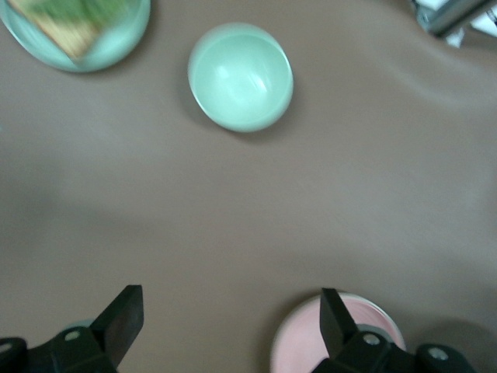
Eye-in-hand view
the light blue plate at <121, 38> forward separation from fingertips along the tool axis: 29 cm
up/down move to align with the green bowl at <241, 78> (tool frame): up by 20 cm
L/R of the light blue plate at <121, 38> w.r.t. gripper: left
fingertips to the green bowl along approach axis: 29 cm
